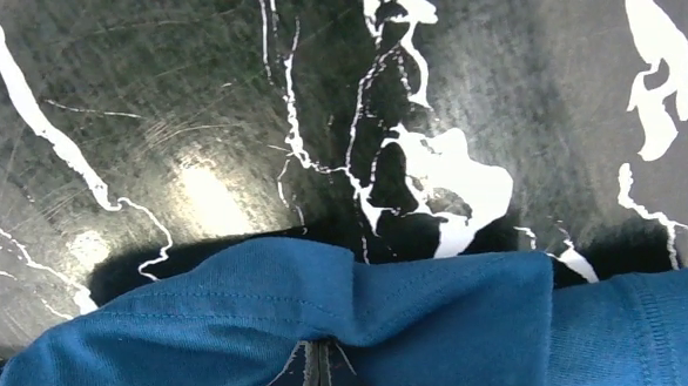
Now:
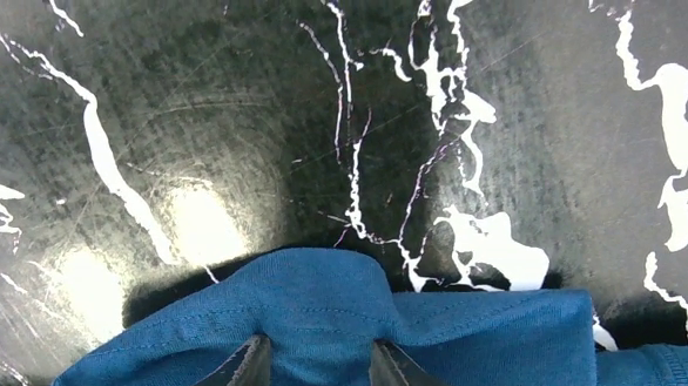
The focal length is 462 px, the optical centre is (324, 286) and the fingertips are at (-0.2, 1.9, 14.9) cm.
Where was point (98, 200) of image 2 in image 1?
[24, 144]
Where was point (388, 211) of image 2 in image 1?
[330, 135]
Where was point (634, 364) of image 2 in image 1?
[602, 297]
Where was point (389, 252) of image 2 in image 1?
[337, 181]
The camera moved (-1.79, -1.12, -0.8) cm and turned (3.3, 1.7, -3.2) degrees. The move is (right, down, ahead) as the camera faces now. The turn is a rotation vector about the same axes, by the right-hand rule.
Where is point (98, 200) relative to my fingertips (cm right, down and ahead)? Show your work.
In image 1: (24, 144)
Lens distortion: small
With the camera's turn undone = (24, 144) rotated by (-3.3, -1.7, 3.2) degrees = (17, 153)
Parallax in x = 17 - 98 = -81 px
Pixels from centre = 17 - 324 = -307 px
Depth = (focal length × move right - pixels from centre × move ahead) / parallax = (462 × (-1.79) - (-307) × (-0.8)) / (-81) = (-826.98 - 245.6) / (-81) = -1072.58 / (-81) = 13.2 cm
Right of the camera = (x - centre x) × depth / focal length = (98 - 324) × 13.2 / 462 = -6.5 cm
Down from the camera = (y - centre y) × depth / focal length = (200 - 286) × 13.2 / 462 = -2.5 cm
Offset = (right, down, depth) - fingertips = (-6.5, -2.5, 13.2) - (-0.2, 1.9, 14.9) = (-6.3, -4.4, -1.7) cm
Is that point where the fingertips would close? no
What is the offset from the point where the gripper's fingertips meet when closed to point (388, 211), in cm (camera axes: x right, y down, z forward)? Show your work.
In image 1: (330, 135)
Lens distortion: small
With the camera's turn undone = (330, 135) rotated by (-3.3, -1.7, 3.2) degrees = (324, 164)
Parallax in x = 324 - 388 = -64 px
Pixels from centre = 324 - 324 = 0 px
Depth = (focal length × move right - pixels from centre × move ahead) / parallax = (462 × (-1.79) - 0 × (-0.8)) / (-64) = (-826.98 - 0) / (-64) = -826.98 / (-64) = 12.9 cm
Right of the camera = (x - centre x) × depth / focal length = (388 - 324) × 12.9 / 462 = 1.8 cm
Down from the camera = (y - centre y) × depth / focal length = (211 - 286) × 12.9 / 462 = -2.1 cm
Offset = (right, down, depth) - fingertips = (1.8, -2.1, 12.9) - (-0.2, 1.9, 14.9) = (2.0, -4.0, -2.0) cm
Is that point where the fingertips would close? no
